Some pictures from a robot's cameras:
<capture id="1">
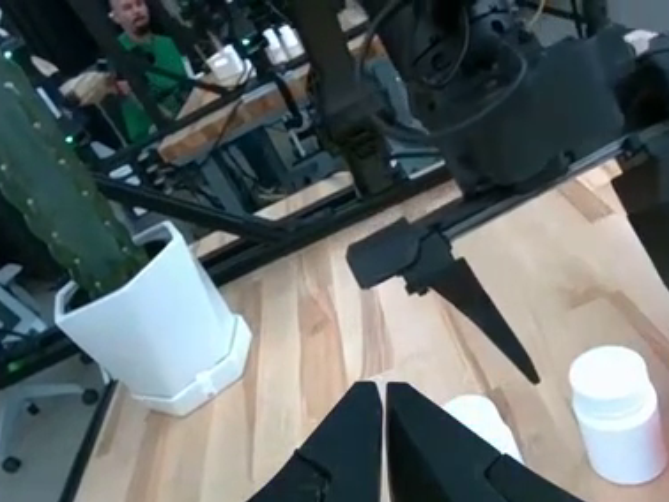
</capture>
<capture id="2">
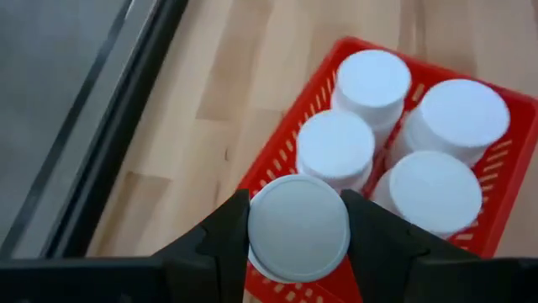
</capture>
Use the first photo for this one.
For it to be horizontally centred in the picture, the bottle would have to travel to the left.
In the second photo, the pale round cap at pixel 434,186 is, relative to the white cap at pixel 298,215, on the right.
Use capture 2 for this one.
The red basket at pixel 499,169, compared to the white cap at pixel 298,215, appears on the right side in the image.
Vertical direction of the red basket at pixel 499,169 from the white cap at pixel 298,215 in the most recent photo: up
